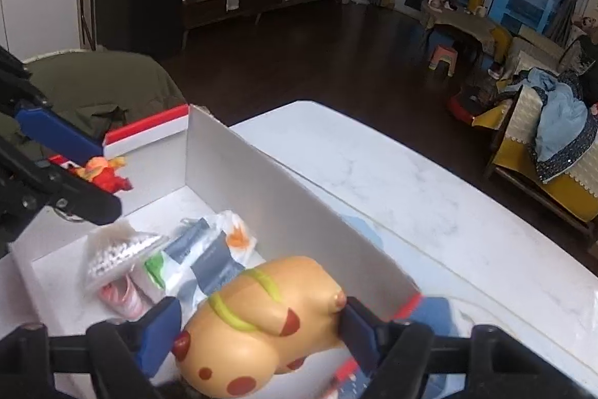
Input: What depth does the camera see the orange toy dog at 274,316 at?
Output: The orange toy dog at 274,316 appears at a camera distance of 13.2 centimeters.
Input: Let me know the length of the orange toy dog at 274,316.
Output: The span of the orange toy dog at 274,316 along its longest direction is 6.7 centimeters.
